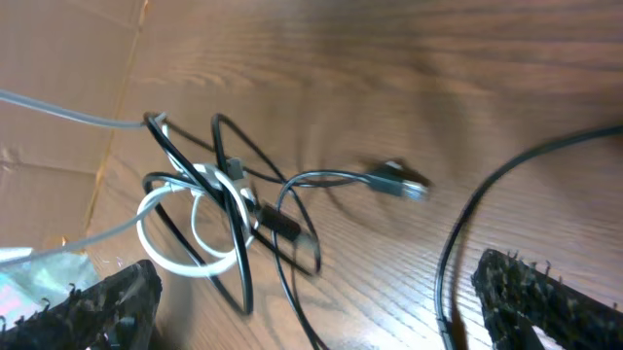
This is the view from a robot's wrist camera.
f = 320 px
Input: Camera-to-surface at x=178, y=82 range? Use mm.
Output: 561 millimeters
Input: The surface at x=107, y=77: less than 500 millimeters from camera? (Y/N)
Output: N
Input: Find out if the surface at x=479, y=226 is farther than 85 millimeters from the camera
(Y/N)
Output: Y
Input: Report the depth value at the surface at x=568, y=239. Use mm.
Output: 164 millimeters
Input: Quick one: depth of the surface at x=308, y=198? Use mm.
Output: 297 millimeters
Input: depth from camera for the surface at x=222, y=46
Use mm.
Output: 468 millimeters
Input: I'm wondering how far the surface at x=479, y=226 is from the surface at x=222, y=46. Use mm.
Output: 423 millimeters
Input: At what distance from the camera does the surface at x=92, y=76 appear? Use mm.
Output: 758 millimeters
